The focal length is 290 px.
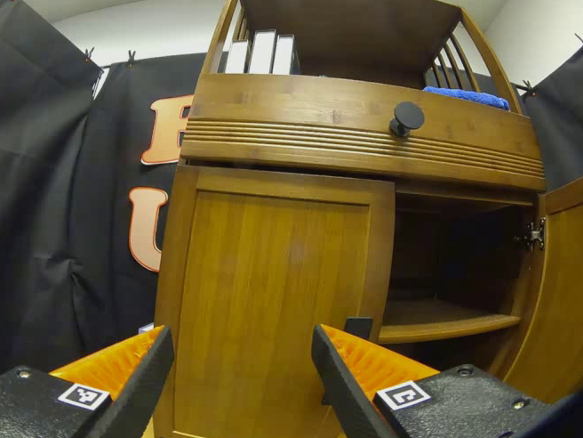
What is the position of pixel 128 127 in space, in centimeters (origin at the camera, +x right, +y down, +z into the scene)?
(-63.1, -39.8, 92.3)

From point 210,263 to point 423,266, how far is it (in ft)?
1.678

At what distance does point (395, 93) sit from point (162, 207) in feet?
2.642

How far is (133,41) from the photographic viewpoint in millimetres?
1497

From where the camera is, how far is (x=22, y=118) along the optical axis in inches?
21.87

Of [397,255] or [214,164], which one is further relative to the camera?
[397,255]

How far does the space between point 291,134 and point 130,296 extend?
36.32 inches

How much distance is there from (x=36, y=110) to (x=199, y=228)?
909 mm

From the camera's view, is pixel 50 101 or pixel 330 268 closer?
pixel 330 268

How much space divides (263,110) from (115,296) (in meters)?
0.977

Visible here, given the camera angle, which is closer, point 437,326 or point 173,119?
point 437,326

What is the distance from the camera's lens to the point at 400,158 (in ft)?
1.066

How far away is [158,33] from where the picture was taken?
4.937 feet

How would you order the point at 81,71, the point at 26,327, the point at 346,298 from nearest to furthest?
the point at 346,298 < the point at 26,327 < the point at 81,71

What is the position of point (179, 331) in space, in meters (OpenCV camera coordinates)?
(-0.131, 0.164, 0.311)

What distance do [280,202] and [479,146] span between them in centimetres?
29.6

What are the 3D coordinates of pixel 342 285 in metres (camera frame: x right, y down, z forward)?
(0.061, 0.088, 0.321)

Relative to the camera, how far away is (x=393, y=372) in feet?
0.322

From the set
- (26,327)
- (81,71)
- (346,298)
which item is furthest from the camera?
(81,71)

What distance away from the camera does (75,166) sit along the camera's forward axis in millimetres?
836

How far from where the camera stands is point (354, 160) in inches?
12.79

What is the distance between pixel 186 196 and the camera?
0.327 metres

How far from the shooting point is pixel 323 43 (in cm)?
71.7
